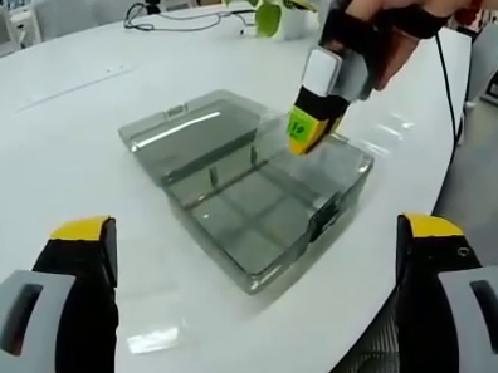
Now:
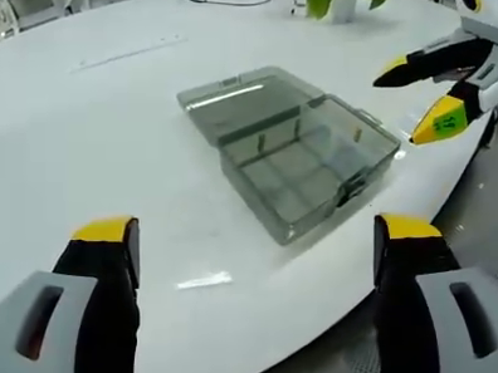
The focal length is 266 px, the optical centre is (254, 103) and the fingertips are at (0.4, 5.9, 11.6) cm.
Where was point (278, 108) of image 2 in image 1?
[231, 135]
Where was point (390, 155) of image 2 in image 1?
[364, 174]
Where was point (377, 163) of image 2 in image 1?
[351, 186]
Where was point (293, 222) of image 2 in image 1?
[256, 272]
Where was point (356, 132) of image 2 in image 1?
[321, 153]
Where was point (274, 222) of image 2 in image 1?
[236, 271]
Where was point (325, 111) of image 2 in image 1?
[283, 133]
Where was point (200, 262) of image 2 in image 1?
[156, 321]
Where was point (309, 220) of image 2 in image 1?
[281, 262]
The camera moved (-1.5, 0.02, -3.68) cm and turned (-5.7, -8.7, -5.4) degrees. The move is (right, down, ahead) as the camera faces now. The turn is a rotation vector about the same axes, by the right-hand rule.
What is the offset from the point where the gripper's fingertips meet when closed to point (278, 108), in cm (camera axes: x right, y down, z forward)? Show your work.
Same point in image 1: (231, 135)
Lens distortion: small
Without the rotation = (231, 135) rotated by (5.7, 8.7, 5.4) degrees = (270, 108)
Disparity in x = 270 - 278 = -8 px, too small to triangulate
Depth ~ 32.3 cm
Right of the camera = (x - centre x) * depth / focal length = (278 - 254) * 32.3 / 266 = 2.9 cm
Down from the camera = (y - centre y) * depth / focal length = (108 - 103) * 32.3 / 266 = 0.6 cm
From the fingertips = (right, down, depth) - fingertips = (2.9, 0.6, 32.3) - (0.4, 5.9, 11.6) = (2.5, -5.3, 20.7) cm
Is that point where the fingertips would close? no
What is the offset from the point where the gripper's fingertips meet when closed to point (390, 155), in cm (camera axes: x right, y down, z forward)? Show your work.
Same point in image 1: (364, 174)
Lens distortion: too large to triangulate
Depth ~ 23.7 cm
Right of the camera ~ 13.6 cm
Down from the camera ~ 5.2 cm
From the fingertips = (right, down, depth) - fingertips = (13.6, 5.2, 23.7) - (0.4, 5.9, 11.6) = (13.2, -0.7, 12.1) cm
Is that point where the fingertips would close? no
